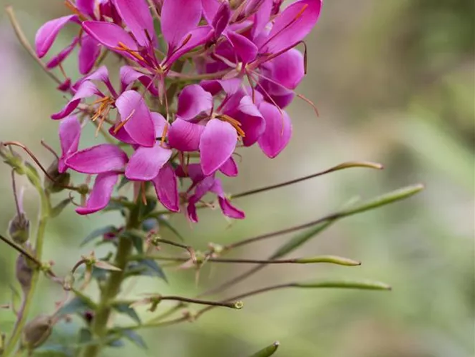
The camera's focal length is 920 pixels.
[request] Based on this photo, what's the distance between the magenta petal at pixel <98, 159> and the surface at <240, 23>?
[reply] 6.2 cm
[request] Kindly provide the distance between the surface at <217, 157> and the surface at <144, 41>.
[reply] 4.5 cm
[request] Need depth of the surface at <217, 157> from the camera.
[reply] 26.9 cm
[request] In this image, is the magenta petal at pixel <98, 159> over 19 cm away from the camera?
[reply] yes
